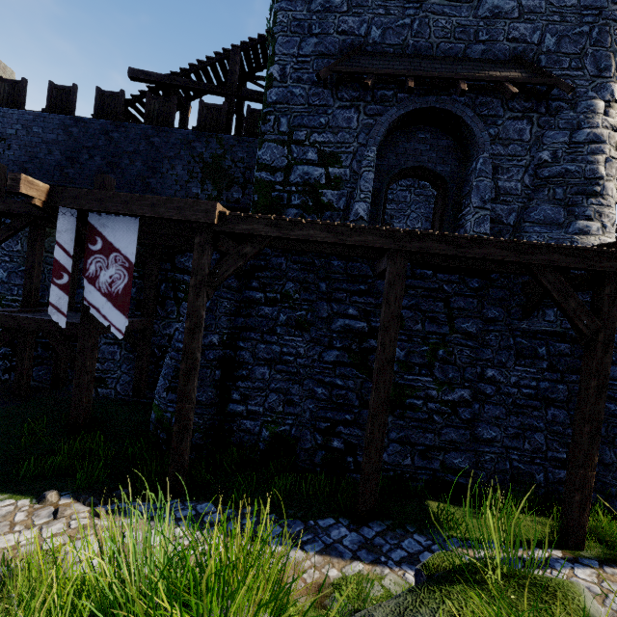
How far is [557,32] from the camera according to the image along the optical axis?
8.39m

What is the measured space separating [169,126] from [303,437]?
12487 millimetres

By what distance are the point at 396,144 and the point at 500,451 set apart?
9.10 meters

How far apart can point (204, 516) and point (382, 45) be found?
40.9 feet

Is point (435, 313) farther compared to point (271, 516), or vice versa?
point (435, 313)

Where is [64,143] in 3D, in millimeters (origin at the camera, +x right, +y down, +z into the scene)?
(-8931, -6042, 11273)

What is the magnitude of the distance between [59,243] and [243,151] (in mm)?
7031

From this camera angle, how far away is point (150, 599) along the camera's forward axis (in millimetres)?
1480

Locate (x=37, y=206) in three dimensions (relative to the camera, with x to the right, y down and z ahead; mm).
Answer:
(-5660, -2121, 6434)

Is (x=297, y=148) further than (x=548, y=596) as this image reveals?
Yes

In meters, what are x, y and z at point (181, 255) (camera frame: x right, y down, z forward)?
(-4.87, -2.02, 11.86)

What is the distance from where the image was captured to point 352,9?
8867 mm

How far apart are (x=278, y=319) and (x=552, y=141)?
8838mm

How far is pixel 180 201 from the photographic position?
246 inches

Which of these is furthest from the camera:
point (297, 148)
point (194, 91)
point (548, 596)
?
point (194, 91)

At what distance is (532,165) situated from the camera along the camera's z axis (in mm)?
8484

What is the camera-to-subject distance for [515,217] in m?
8.54

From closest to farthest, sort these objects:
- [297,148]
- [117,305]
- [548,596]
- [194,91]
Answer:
[548,596] < [117,305] < [297,148] < [194,91]

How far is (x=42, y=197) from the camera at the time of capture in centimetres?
638

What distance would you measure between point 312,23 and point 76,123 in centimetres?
902

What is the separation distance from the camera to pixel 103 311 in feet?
22.5

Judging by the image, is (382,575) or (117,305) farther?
(117,305)

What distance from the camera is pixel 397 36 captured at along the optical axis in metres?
8.77
